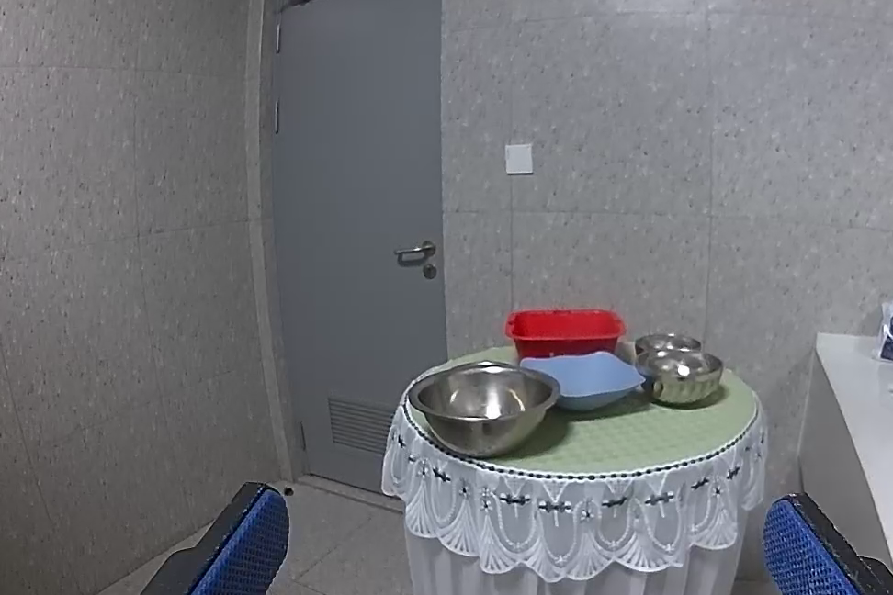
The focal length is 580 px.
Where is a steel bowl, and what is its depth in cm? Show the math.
Pixel: (677, 377)
Edges: (646, 377), (721, 377)
Apparent size = 721 - 646 = 75 px
Real size ≈ 11.7 cm
Depth = focal length * real size / apparent size = 580 * 11.7 / 75 = 90.5 cm
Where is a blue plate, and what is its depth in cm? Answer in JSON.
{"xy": [591, 382], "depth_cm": 87.6}
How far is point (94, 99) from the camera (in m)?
1.460
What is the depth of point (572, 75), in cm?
159.3
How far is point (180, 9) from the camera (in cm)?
170.3
